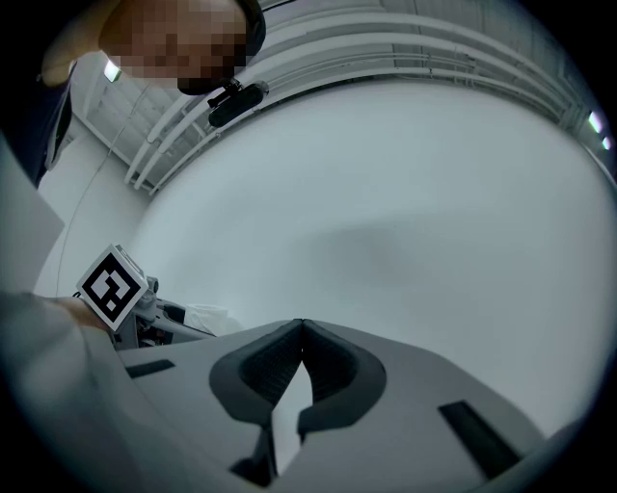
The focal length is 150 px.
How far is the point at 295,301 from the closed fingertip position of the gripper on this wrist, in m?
0.106

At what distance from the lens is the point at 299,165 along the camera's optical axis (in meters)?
0.358

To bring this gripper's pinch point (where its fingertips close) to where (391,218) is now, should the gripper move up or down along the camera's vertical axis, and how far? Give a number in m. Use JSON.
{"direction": "up", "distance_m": 0.101}

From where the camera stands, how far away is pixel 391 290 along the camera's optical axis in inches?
6.76

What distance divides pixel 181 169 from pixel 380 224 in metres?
1.889

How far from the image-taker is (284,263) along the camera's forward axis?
24.2cm

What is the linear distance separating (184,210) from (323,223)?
2.177 ft

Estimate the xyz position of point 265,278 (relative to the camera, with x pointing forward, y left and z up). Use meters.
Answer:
(0.242, 0.073, -0.054)

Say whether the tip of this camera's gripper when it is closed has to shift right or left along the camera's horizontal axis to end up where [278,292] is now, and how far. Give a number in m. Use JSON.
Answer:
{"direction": "left", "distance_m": 0.041}

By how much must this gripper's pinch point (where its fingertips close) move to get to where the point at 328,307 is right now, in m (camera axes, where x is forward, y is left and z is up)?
(0.083, -0.034, -0.029)

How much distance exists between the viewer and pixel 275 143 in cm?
48.7

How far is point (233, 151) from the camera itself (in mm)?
637

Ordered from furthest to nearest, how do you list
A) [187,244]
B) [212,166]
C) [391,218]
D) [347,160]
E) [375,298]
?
[212,166]
[187,244]
[347,160]
[391,218]
[375,298]

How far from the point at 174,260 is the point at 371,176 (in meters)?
0.621

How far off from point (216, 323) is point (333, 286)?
175 millimetres

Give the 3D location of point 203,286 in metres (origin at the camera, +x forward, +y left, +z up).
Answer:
(0.286, 0.238, -0.089)

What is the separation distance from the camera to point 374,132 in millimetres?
334

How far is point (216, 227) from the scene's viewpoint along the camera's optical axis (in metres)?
0.362

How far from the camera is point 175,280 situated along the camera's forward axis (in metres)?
0.337

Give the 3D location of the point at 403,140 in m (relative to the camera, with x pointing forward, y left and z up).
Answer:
(0.286, -0.246, 0.279)

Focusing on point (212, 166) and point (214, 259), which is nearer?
point (214, 259)

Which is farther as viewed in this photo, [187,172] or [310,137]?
[187,172]

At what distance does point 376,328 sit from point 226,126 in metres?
1.459

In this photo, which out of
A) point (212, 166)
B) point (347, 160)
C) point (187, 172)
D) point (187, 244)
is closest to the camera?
point (347, 160)

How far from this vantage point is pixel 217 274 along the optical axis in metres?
0.285

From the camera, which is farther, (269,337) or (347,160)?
(347,160)

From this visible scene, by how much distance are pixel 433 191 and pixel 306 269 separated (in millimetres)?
268
